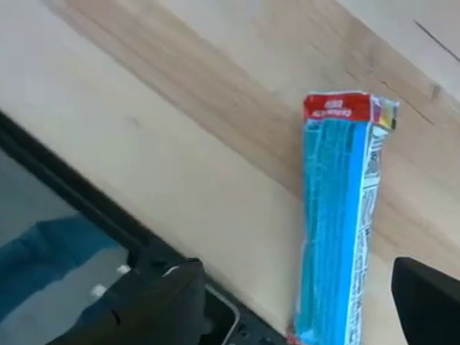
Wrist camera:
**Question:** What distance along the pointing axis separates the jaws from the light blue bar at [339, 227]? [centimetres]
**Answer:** About 4.8 centimetres

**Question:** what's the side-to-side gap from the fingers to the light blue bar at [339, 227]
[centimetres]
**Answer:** Right by 1.7 centimetres

